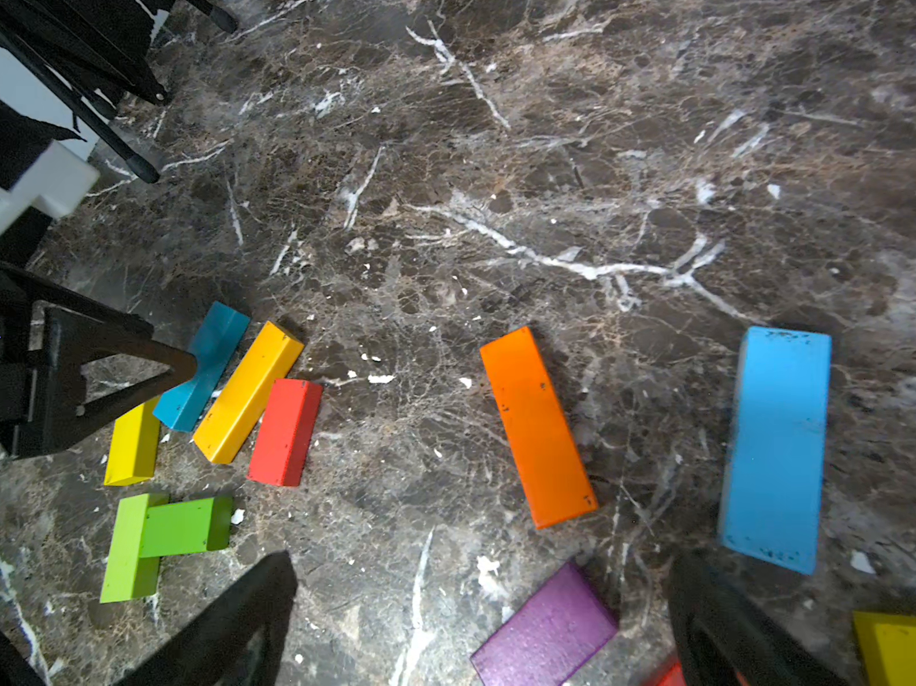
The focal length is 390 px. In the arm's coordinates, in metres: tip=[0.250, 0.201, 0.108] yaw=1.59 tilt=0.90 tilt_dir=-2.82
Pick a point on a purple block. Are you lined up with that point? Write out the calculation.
Purple block: at (548, 629)
Where the gripper would land if it went straight down: (551, 546)
Offset right in the image ≈ -0.001 m
Offset up in the image ≈ -0.028 m
Image right, in the arm's axes = (cos(yaw), sin(yaw)) = (cos(1.59), sin(1.59)) = (-0.019, 1.000)
Image up, in the arm's axes = (-sin(yaw), cos(yaw)) = (-1.000, -0.019)
Move = offset right × image right + offset up × image up = -0.001 × (-0.019, 1.000) + (-0.028) × (-1.000, -0.019) = (0.028, 0.000) m
Goal = tip + move = (0.250, 0.201) + (0.028, 0.000) = (0.278, 0.201) m
Length of the move = √(0.028² + 0.000²) = 0.028 m
Lined up (within 0.02 m)? 0.028 ≥ 0.02, so no
